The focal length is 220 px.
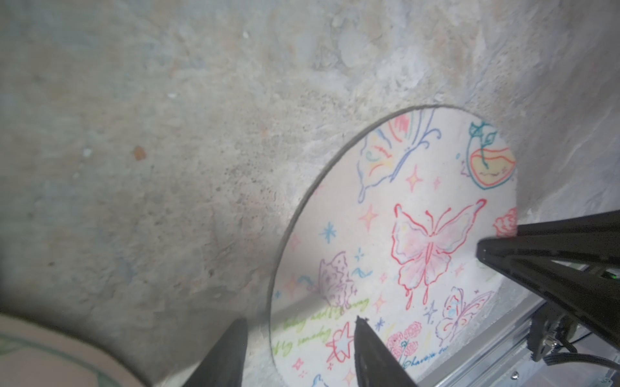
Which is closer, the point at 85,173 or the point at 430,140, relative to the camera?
the point at 85,173

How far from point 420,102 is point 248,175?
0.266ft

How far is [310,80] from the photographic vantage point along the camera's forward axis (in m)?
0.08

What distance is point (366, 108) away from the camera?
8.7 cm

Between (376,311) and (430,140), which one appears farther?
(376,311)

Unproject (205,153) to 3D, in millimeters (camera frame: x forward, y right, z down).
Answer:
(70, -32, -14)

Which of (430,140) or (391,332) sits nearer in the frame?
(430,140)

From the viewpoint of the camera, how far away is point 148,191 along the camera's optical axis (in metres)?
0.07

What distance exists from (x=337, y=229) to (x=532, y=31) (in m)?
0.14

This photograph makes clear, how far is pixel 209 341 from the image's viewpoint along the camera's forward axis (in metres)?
0.09

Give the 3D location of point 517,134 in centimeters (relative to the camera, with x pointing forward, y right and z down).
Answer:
(13.0, 12.8, -3.6)

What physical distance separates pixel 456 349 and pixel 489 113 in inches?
7.08

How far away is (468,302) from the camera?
0.17 metres

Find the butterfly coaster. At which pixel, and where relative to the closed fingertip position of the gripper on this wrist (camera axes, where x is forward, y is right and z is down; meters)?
(419, 234), offset (0.026, 0.065, -0.031)

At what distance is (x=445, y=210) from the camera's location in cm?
12.4

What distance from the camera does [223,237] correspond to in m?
0.08

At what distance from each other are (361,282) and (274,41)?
0.350 ft

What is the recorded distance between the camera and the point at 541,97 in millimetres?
128
